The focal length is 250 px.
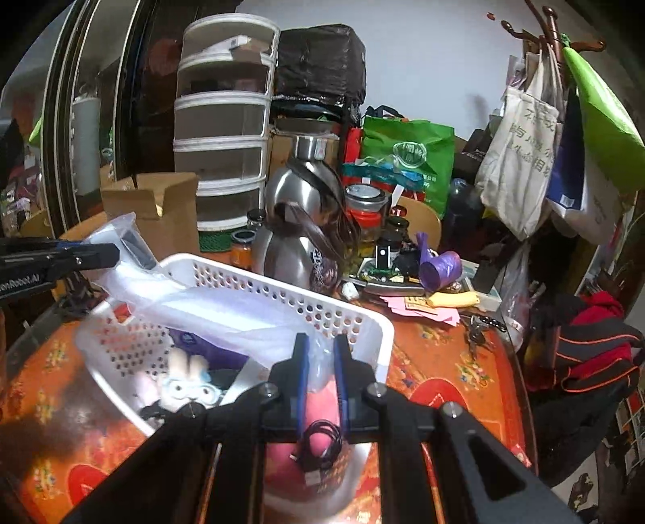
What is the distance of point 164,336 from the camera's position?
1.000ft

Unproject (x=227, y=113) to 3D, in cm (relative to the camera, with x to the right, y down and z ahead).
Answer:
(-18.8, -33.5, 40.1)

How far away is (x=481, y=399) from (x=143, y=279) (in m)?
0.453

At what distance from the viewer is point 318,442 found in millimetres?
179

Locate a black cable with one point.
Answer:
[319,443]

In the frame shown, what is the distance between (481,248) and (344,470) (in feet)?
3.033

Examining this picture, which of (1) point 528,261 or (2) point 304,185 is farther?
(1) point 528,261

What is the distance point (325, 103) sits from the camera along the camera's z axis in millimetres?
731

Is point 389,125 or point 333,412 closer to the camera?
point 333,412

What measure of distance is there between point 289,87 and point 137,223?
2.468ft

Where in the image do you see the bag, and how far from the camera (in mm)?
(226, 306), 147 mm

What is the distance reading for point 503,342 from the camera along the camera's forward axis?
0.401m

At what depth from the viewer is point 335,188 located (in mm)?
325

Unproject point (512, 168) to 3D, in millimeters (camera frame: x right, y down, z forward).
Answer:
(503, -283, 452)

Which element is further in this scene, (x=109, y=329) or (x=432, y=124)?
(x=432, y=124)

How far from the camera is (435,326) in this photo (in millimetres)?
426

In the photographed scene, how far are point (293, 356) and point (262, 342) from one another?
34 mm

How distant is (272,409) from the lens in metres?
0.074

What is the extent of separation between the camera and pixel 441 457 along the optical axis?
0.181 ft

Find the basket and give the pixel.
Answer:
(363, 319)
